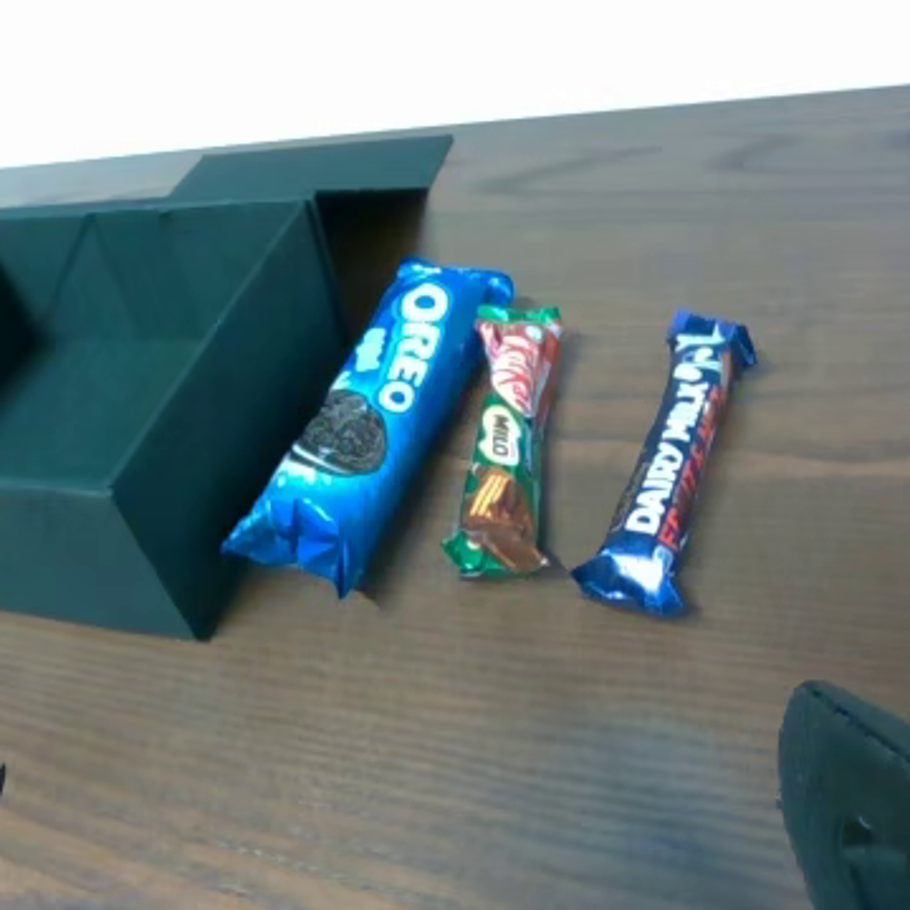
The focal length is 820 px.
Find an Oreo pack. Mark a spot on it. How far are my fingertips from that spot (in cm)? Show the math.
Where the fingertips would meet: at (369, 752), depth ≈ 9.5 cm
Oreo pack: at (314, 521), depth ≈ 27.3 cm
Ahead = object depth - fingertip depth = 27.3 - 9.5 = 17.8 cm
Right of the fingertips ≈ -1.9 cm
Down from the fingertips ≈ -1.1 cm
Total distance = √(ahead² + right² + down²) = √(17.8² + (-1.9)² + (-1.1)²) = 17.9 cm
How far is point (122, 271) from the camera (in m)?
0.414
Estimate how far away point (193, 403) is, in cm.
28.0
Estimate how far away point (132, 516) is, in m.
0.252
